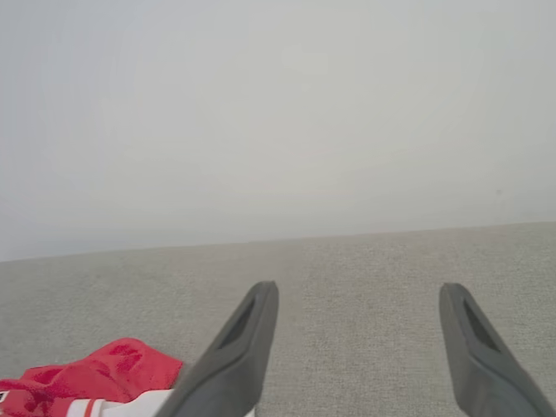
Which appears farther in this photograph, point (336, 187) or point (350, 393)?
point (336, 187)

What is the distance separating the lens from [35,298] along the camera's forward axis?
50.6cm

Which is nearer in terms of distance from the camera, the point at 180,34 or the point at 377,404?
the point at 377,404

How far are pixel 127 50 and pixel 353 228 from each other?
0.403 meters

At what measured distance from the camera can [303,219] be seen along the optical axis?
0.670m

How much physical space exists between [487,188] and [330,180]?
0.234m

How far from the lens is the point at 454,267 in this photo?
1.235 feet

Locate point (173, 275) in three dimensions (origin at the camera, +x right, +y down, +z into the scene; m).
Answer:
(-0.111, 0.074, 0.477)

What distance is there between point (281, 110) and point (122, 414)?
0.418 metres

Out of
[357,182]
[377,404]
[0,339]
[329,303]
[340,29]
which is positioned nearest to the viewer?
[377,404]

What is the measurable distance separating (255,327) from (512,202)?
1.940 ft

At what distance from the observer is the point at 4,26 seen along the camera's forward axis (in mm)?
612

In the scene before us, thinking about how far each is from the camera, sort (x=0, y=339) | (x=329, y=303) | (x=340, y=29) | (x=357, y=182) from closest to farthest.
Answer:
(x=329, y=303) < (x=0, y=339) < (x=340, y=29) < (x=357, y=182)

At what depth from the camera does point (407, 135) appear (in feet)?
1.830

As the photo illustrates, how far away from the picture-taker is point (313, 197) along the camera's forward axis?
0.646m

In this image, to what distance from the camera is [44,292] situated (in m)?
0.516

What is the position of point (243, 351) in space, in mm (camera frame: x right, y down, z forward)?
(-7, 30, 88)

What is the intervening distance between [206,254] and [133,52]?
0.967ft

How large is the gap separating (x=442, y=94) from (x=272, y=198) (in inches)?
11.73

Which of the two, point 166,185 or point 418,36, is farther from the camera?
point 166,185

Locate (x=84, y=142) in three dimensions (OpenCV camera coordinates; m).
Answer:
(-0.288, -0.100, 0.687)

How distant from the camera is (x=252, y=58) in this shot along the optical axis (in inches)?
21.95

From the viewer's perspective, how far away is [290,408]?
0.291 meters
